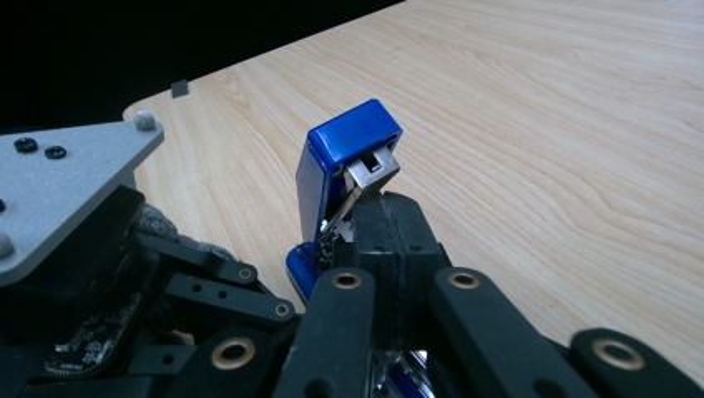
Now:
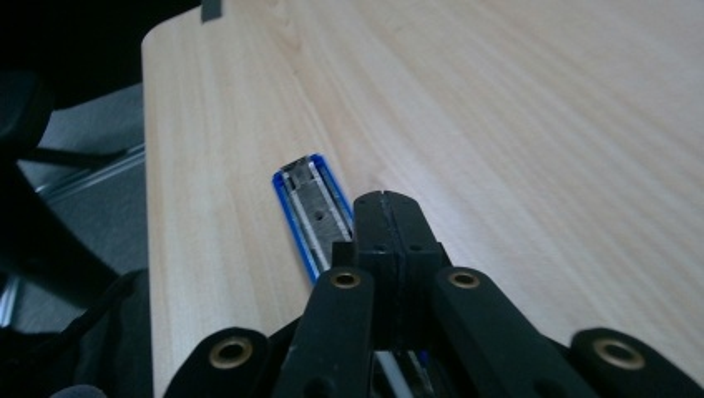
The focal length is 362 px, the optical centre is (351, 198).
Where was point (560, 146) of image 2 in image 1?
[413, 134]
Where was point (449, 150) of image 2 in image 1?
hidden
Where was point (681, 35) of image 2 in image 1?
[474, 79]
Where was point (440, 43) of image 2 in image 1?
[343, 94]
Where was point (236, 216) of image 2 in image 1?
[210, 197]
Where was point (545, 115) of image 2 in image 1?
[404, 121]
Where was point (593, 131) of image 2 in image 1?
[430, 125]
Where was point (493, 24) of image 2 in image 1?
[375, 82]
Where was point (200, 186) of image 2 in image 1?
[181, 186]
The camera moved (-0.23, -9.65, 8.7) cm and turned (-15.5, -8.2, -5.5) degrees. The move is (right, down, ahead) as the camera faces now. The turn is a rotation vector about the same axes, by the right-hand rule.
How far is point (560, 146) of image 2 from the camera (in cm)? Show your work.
Match in image 1: (413, 134)
Lens distortion: small
Corrected for the turn = (413, 134) rotated by (15.5, 8.2, 5.5) degrees = (489, 30)
Disparity in y = 30 − 146 = -116 px
Pixels from centre = 30 − 198 = -168 px
Depth = (focal length × move down − pixels from centre × move ahead) ÷ disparity = (362 × (-9.65) − (-168) × 8.7) ÷ (-116) = (-3493.3 − (-1461.6)) ÷ (-116) = -2031.7 ÷ (-116) = 17.5 cm
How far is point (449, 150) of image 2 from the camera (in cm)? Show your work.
Match in image 1: hidden, so can't triangulate
Depth ≈ 19.0 cm
